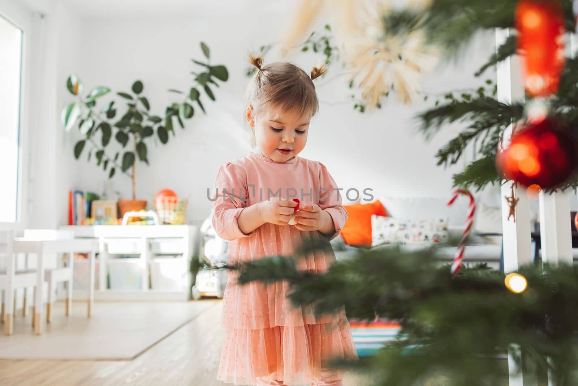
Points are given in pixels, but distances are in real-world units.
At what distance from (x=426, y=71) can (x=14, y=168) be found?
3.97 m

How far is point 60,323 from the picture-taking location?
2.68m

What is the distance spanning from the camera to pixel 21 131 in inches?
142

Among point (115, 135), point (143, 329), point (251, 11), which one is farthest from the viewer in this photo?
point (115, 135)

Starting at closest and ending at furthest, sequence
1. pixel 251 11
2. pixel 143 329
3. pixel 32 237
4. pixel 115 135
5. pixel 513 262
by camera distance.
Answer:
1. pixel 251 11
2. pixel 513 262
3. pixel 143 329
4. pixel 32 237
5. pixel 115 135

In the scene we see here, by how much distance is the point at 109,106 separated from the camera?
3.99 meters

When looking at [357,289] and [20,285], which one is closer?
[357,289]

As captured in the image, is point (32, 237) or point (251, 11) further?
point (32, 237)

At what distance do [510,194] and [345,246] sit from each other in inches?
33.0

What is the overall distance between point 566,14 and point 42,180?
13.5 ft

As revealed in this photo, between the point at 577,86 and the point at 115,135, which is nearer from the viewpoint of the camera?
the point at 577,86

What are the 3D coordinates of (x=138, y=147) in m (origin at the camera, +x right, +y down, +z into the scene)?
(-1.32, -0.39, 4.05)

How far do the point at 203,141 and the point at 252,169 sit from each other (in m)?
3.27

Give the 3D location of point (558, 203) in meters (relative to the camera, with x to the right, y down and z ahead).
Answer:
(0.52, 0.02, 0.90)

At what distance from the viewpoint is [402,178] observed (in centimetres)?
418

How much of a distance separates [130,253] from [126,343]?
5.88ft

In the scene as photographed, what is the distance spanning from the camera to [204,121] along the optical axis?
14.2 feet

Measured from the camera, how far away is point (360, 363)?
0.21m

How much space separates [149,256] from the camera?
379 cm

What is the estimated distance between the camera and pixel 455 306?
0.20m

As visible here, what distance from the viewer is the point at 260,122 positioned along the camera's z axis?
1.09 m

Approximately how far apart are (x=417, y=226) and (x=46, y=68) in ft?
10.6

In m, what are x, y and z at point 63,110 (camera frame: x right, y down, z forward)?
(-1.84, -0.68, 3.79)
